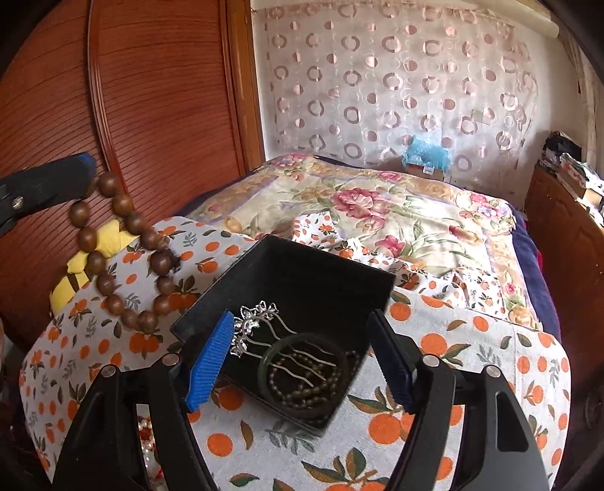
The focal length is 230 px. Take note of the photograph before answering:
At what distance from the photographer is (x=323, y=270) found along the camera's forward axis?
20.1 cm

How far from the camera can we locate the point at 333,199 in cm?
98.6

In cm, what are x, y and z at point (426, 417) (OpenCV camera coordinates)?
(3.5, 4.5, 4.6)

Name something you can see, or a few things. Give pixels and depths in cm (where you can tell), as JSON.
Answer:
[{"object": "silver hairpin", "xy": [257, 321], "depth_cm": 20.4}, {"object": "dark bead string", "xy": [302, 395]}, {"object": "green bangle", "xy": [266, 363]}, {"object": "orange-print cloth", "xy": [472, 363], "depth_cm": 15.3}, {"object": "wooden wardrobe", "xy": [94, 94]}, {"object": "black box", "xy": [287, 272], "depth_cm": 22.3}]

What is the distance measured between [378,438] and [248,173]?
4.355 ft

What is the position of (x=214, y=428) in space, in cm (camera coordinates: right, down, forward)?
(-6.8, 13.7, 13.6)

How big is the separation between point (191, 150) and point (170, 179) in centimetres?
17.5

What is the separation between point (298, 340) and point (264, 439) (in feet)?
0.294

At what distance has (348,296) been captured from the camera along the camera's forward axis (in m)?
0.197

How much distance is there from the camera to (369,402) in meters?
0.148

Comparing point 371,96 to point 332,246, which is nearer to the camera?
point 332,246

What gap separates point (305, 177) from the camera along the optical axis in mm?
1170

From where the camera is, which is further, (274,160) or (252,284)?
(274,160)

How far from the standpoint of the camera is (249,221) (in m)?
0.851

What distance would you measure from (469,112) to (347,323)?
74.84 inches

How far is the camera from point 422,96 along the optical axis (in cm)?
126.8

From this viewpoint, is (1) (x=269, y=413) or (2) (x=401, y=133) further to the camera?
(2) (x=401, y=133)

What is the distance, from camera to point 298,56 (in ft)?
4.693
